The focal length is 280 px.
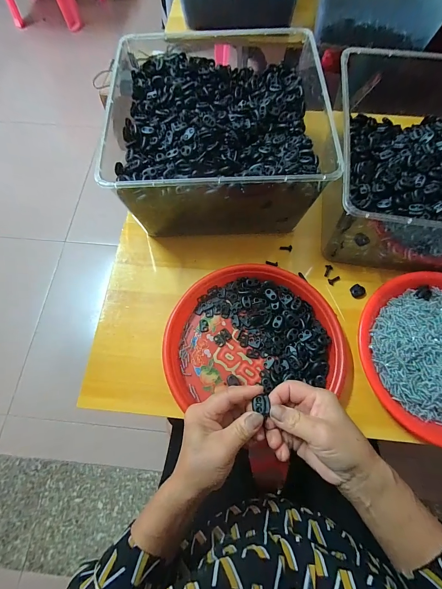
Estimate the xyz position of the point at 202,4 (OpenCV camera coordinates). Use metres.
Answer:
(-0.041, -0.663, 0.643)

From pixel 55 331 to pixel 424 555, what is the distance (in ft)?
3.933

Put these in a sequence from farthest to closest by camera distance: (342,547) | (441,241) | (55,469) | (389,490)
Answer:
1. (55,469)
2. (441,241)
3. (342,547)
4. (389,490)

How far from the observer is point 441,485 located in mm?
836

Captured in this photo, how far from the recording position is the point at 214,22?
2.194 ft

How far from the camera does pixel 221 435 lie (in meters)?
0.281

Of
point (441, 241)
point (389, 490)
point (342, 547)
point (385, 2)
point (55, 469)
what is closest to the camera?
point (389, 490)

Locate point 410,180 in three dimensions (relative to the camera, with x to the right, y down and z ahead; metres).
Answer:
(0.287, -0.172, 0.425)

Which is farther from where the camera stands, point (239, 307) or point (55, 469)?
point (55, 469)

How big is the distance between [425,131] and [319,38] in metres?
0.390

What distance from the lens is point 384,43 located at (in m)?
0.641

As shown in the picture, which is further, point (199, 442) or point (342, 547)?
point (342, 547)

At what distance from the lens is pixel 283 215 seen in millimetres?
468

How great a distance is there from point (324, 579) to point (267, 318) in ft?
0.871

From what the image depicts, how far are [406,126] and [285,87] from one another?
0.738ft

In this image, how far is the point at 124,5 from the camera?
6.235 feet

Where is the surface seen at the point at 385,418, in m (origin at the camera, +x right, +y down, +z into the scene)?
(0.213, 0.161, 0.364)

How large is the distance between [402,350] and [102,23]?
270.5cm

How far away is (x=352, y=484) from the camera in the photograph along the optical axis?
269 mm

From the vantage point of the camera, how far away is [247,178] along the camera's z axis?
0.338m

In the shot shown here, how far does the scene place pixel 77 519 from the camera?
2.512 ft

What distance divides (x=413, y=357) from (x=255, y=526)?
28.3cm

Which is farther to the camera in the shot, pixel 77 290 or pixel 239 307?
pixel 77 290
